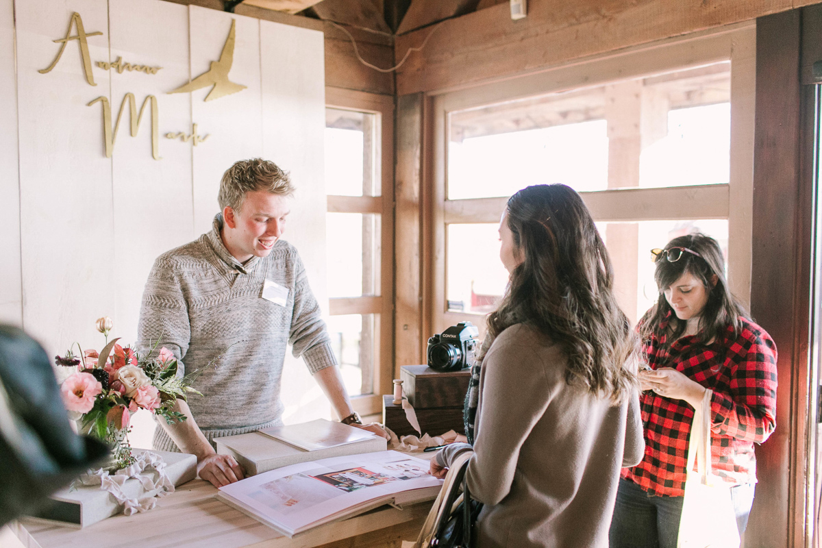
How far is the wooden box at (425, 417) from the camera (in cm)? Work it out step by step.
Edges: (382, 416), (463, 416)
Real size ≈ 24.8 cm
Apparent size = 463 − 382 = 81 px
Focal length ≈ 660 px
Distance = focal length × real size ÷ apparent size = 660 × 24.8 ÷ 81 = 202.1 cm
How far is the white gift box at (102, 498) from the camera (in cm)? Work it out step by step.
Edges: (26, 517), (196, 459)
Real size ≈ 36.2 cm
Apparent size = √((196 − 26)² + (517 − 459)²) = 180 px
Distance = focal length × real size ÷ apparent size = 660 × 36.2 ÷ 180 = 132.7 cm
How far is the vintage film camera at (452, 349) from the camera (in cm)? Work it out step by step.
Edges: (427, 345), (477, 345)
Real size ≈ 16.1 cm
Apparent size = 477 − 427 = 50 px
Distance = focal length × real size ÷ apparent size = 660 × 16.1 ÷ 50 = 212.5 cm
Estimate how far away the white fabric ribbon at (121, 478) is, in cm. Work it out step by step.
Edges: (83, 483), (161, 457)
Real size ≈ 18.2 cm
Apparent size = √((161 − 83)² + (483 − 457)²) = 82 px
Distance = focal length × real size ÷ apparent size = 660 × 18.2 ÷ 82 = 146.5 cm
